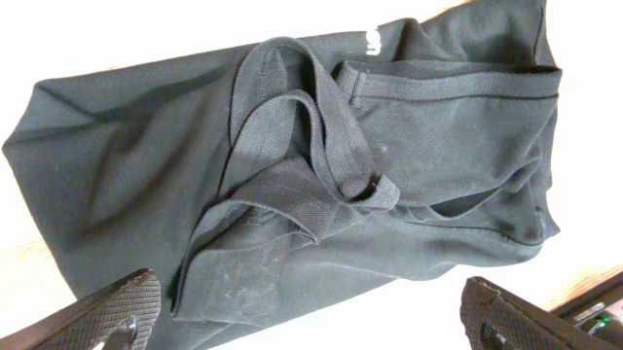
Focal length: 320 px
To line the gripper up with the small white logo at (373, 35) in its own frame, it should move 4.0 cm right and 6.4 cm up.
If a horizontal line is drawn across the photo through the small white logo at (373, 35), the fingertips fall below it.
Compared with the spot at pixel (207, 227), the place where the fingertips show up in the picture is lower.
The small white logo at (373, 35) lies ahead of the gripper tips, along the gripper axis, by 15.5 cm.
